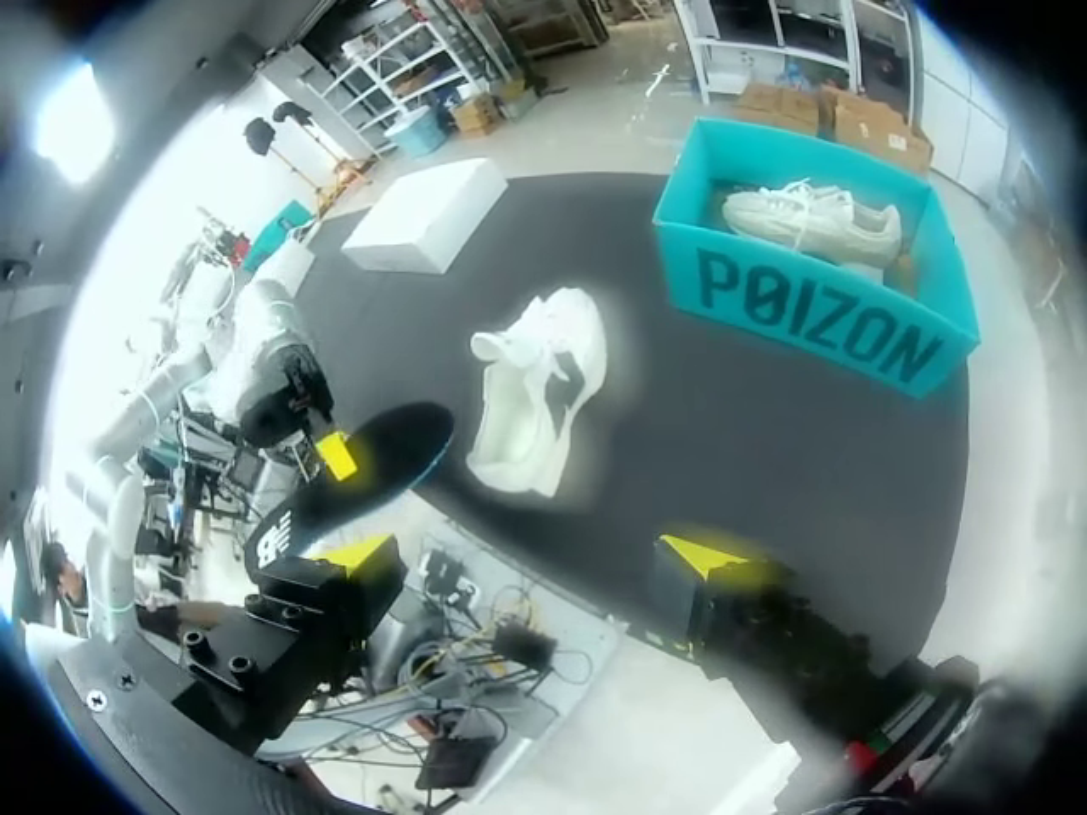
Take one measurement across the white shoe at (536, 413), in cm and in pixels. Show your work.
Real size ≈ 23.5 cm
Endpoints: (534, 489), (540, 299)
Size in the image = √((540 - 534)² + (489 - 299)²) = 190 px
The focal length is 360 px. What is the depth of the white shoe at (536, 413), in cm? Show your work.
Depth = focal length · real size / size in the image = 360 · 23.5 / 190 = 44.5 cm
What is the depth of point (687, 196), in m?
0.389
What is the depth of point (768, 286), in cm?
30.6
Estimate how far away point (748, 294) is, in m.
0.338
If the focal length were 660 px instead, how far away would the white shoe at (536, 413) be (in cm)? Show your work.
Depth = focal length · real size / size in the image = 660 · 23.5 / 190 = 81.6 cm
